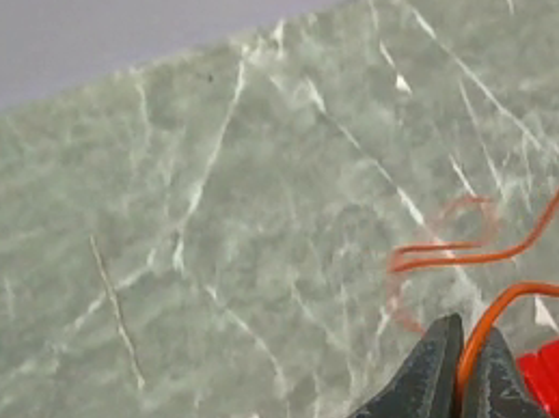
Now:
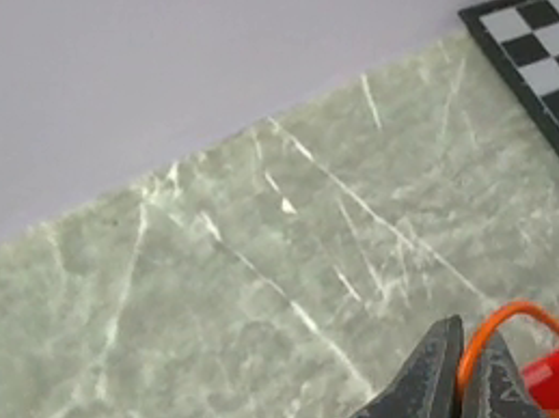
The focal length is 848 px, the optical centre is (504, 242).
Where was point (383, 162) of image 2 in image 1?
[513, 49]
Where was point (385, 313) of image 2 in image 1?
[502, 215]
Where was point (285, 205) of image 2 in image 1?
[400, 83]
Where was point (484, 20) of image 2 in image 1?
out of view
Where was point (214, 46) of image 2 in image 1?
out of view
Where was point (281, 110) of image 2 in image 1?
out of view
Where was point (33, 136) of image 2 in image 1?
out of view
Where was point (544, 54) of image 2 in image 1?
out of view
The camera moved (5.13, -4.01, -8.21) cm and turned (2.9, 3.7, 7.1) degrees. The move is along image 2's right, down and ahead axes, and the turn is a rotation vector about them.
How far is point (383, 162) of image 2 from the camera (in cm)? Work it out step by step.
Same point in image 1: (513, 49)
Lens distortion: small
Corrected for the turn = (513, 49) rotated by (-2.9, -3.7, -7.1) degrees = (437, 97)
Shift in y = 97 − 162 = -65 px
Pixels from centre = 97 − 242 = -145 px
Depth = (focal length × move down − pixels from centre × move ahead) / shift = (848 × (-4.01) − (-145) × (-8.21)) / (-65) = (-3400.48 − 1190.45) / (-65) = -4590.93 / (-65) = 70.6 cm
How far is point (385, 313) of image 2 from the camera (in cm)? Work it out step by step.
Same point in image 1: (502, 215)
Lens distortion: small
Corrected for the turn = (502, 215) rotated by (-2.9, -3.7, -7.1) degrees = (447, 262)
Shift in x = 447 − 385 = 62 px
Pixels from centre = 447 − 504 = -57 px
Depth = (focal length × move right − pixels from centre × move ahead) / shift = (848 × 5.13 − (-57) × (-8.21)) / 62 = (4350.24 − 467.97) / 62 = 3882.27 / 62 = 62.6 cm
